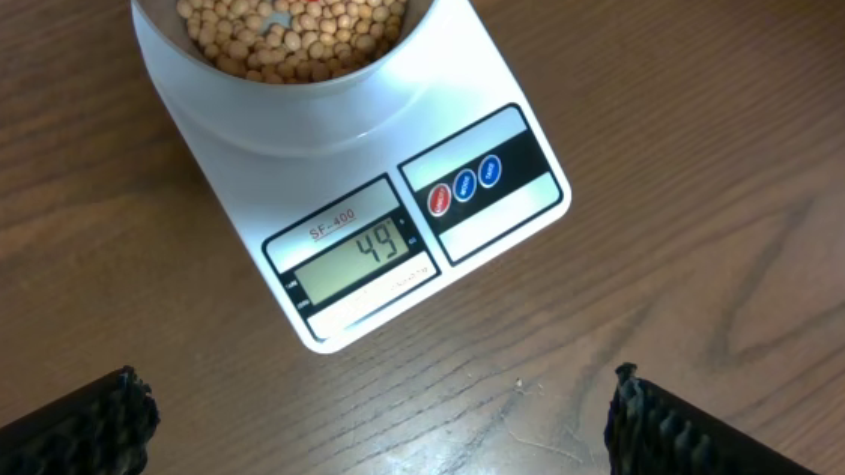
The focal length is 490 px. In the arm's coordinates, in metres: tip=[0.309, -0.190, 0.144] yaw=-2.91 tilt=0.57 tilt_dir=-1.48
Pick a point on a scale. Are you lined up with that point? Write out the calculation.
Scale: at (382, 193)
Where the gripper would land: (354, 337)
Offset right in the image ≈ 0.012 m
Offset up in the image ≈ 0.067 m
Image right, in the arm's axes = (cos(yaw), sin(yaw)) = (cos(-2.91), sin(-2.91)) = (-0.973, -0.230)
Image up, in the arm's axes = (-sin(yaw), cos(yaw)) = (0.230, -0.973)
Move = offset right × image right + offset up × image up = 0.012 × (-0.973, -0.230) + 0.067 × (0.230, -0.973) = (0.004, -0.068) m
Target = tip + move = (0.309, -0.190) + (0.004, -0.068) = (0.313, -0.258) m
Length of the move = √(0.004² + (-0.068)²) = 0.068 m
Lined up (within 0.02 m)? 0.068 ≥ 0.02, so no
